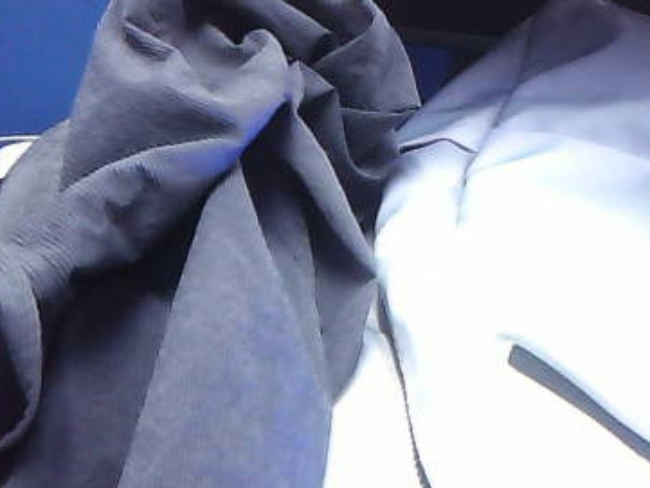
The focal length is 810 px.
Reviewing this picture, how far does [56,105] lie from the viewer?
2.297 ft

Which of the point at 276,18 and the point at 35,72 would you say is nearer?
the point at 276,18

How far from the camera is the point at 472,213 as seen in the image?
1.162ft

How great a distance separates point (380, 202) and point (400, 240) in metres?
0.053

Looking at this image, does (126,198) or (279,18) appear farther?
(279,18)

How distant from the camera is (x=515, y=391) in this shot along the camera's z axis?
275mm

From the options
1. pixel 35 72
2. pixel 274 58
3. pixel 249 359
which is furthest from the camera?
pixel 35 72

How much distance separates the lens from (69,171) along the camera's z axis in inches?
12.65

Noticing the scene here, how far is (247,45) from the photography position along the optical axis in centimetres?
37.0

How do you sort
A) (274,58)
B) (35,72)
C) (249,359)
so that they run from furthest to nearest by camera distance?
(35,72)
(274,58)
(249,359)

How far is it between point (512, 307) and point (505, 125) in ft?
0.485

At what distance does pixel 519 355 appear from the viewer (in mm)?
290

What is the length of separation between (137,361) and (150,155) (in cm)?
7.4

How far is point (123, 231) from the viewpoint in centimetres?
29.6

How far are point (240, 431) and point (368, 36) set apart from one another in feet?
0.667

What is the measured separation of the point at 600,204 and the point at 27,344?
0.238m

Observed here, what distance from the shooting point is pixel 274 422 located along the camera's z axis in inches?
10.69

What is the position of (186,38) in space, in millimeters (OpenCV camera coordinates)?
(-61, -90, 360)

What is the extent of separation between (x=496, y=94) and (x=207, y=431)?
0.948ft

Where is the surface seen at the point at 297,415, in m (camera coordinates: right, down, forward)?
(-0.009, 0.057, 0.280)

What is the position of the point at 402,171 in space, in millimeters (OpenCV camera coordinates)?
(40, -37, 420)

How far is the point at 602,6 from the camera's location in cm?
50.3
